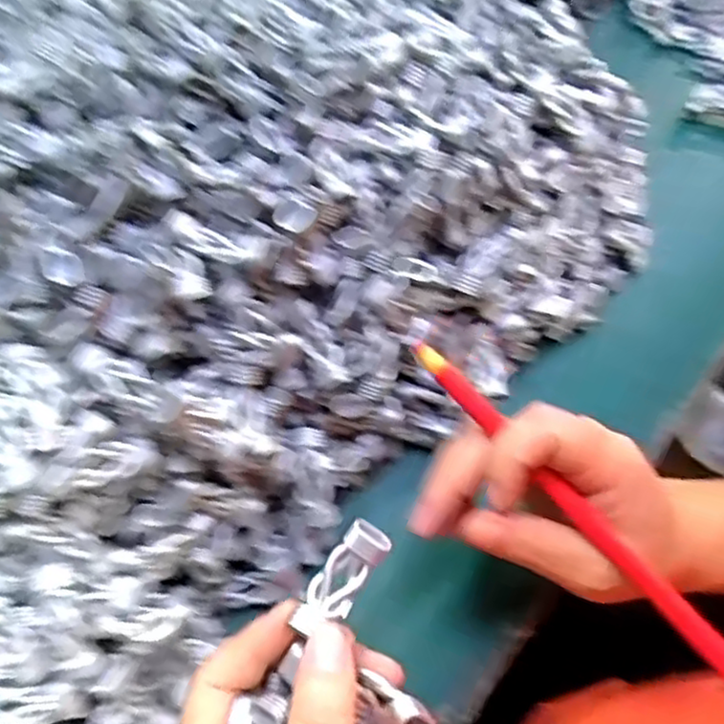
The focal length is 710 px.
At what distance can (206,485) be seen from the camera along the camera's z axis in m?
0.310

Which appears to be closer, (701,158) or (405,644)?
(405,644)

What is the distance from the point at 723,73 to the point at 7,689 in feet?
1.873

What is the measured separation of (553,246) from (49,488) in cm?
28.6

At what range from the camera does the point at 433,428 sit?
380 mm

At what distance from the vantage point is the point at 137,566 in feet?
0.943

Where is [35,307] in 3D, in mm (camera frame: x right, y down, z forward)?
(-134, -22, 279)

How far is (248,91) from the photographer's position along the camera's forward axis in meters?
0.348

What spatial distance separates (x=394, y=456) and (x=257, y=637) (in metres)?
0.154

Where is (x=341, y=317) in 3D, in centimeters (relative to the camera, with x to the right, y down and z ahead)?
(-1.0, -2.1, 33.4)

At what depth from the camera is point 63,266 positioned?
278 millimetres

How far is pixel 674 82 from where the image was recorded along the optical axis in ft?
1.716

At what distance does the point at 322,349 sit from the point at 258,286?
0.138ft

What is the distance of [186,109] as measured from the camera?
0.348 meters

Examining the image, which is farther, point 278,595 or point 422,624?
point 422,624

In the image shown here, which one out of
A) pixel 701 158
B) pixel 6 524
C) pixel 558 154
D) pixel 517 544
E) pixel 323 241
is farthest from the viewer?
pixel 701 158

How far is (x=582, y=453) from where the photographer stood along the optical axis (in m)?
0.276

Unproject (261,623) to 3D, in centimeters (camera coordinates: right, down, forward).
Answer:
(-3.6, 9.2, 24.9)

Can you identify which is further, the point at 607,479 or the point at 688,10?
the point at 688,10

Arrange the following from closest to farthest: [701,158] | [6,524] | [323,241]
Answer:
[6,524] → [323,241] → [701,158]

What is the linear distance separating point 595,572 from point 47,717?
0.714 feet

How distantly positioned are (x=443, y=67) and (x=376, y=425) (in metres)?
0.186

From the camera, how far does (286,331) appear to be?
0.327 metres
